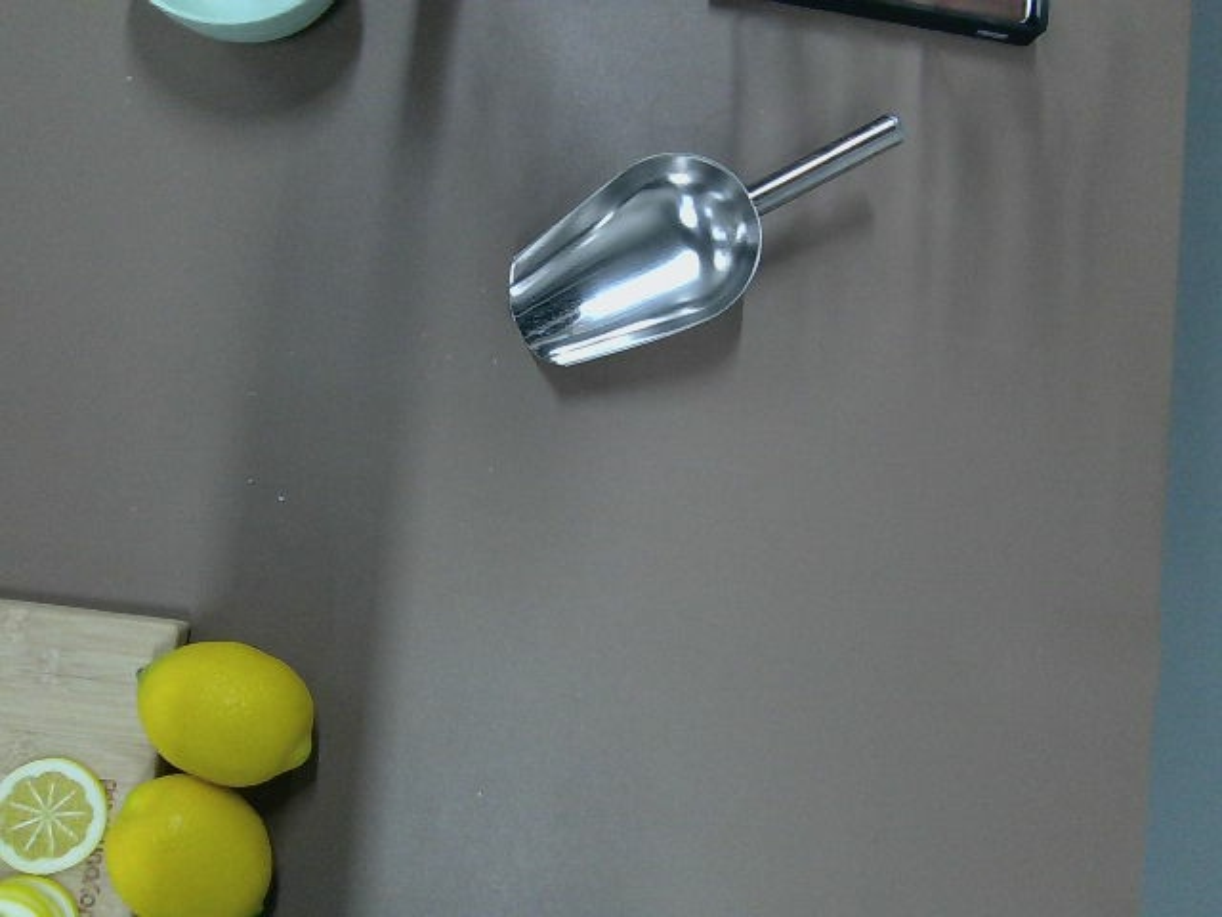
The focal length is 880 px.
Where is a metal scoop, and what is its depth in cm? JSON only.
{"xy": [655, 256], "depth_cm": 50.2}
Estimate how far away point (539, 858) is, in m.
0.490
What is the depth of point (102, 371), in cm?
49.6
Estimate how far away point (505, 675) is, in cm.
49.8
